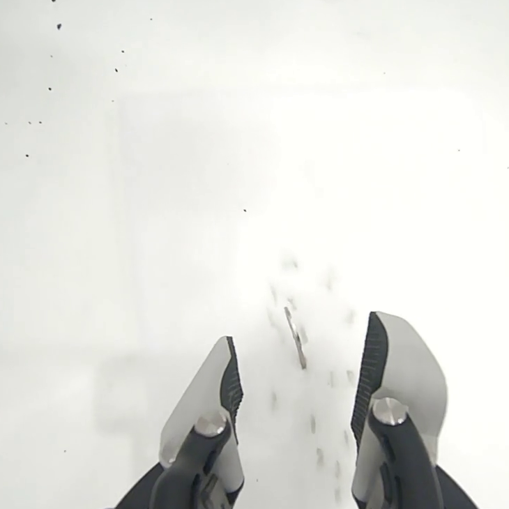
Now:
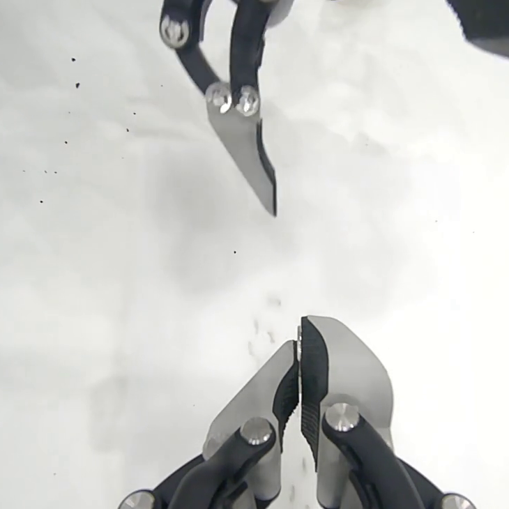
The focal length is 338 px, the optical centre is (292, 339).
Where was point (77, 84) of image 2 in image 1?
[58, 26]
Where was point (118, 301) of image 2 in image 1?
[115, 272]
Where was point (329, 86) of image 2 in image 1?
[344, 16]
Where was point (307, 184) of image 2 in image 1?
[324, 129]
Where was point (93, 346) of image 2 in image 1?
[91, 324]
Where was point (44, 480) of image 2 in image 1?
[48, 472]
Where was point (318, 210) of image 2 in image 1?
[338, 159]
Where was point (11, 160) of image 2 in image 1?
out of view
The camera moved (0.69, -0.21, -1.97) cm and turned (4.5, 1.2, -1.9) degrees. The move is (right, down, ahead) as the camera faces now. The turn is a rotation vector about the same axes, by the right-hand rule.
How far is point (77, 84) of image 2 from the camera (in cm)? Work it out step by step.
Match in image 1: (58, 26)
Lens distortion: too large to triangulate
Depth by eye ≈ 19.1 cm
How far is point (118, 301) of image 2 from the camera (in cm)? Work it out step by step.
Match in image 1: (115, 272)
Lens distortion: too large to triangulate
Depth by eye ≈ 17.7 cm
